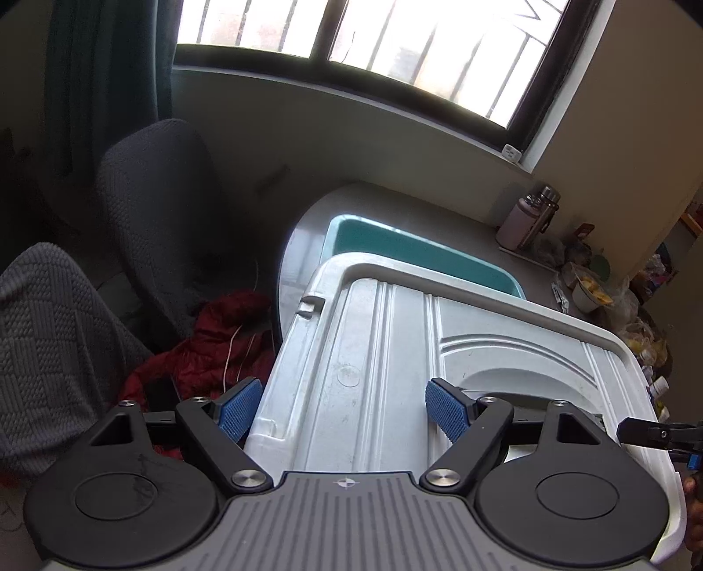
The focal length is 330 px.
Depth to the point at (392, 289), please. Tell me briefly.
Around 8.6 inches.
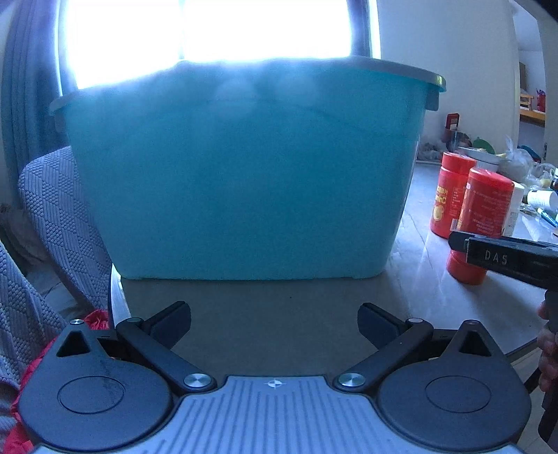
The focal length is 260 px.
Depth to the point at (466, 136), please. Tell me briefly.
Around 30.1 inches.
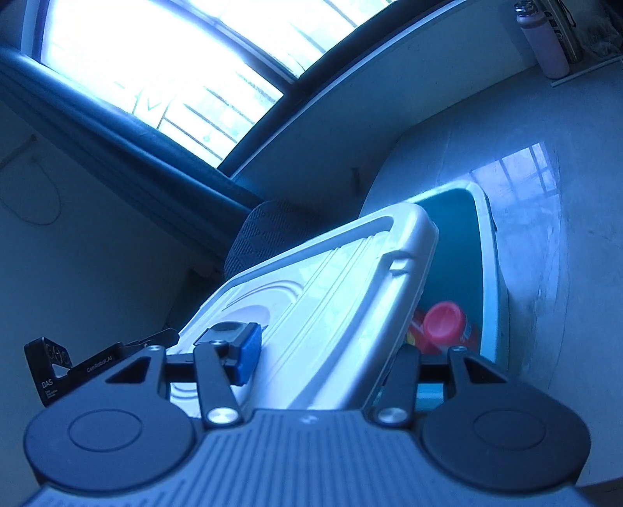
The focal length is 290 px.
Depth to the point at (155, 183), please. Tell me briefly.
Around 38.5 inches.
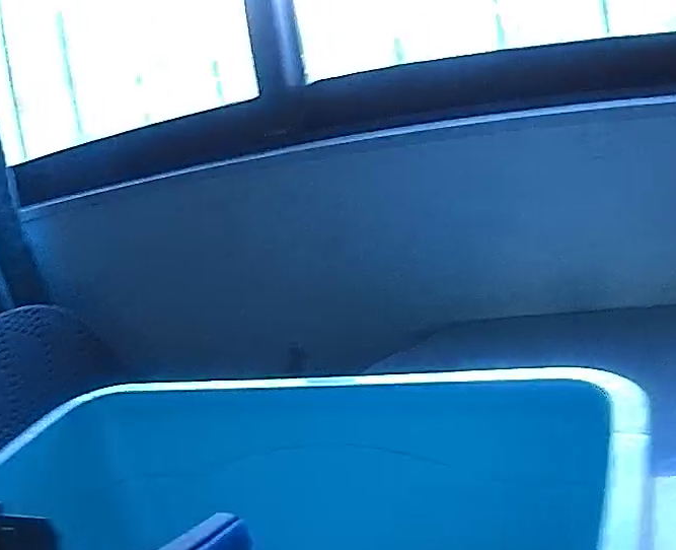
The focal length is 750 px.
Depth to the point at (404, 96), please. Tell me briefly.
Around 40.1 inches.
